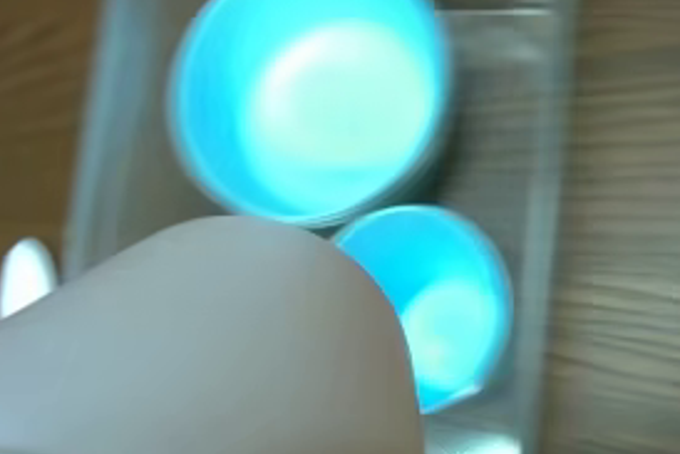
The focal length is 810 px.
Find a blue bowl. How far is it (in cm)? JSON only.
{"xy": [311, 73], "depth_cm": 38.5}
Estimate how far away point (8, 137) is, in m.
0.453
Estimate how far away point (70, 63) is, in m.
0.449
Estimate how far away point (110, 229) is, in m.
0.333
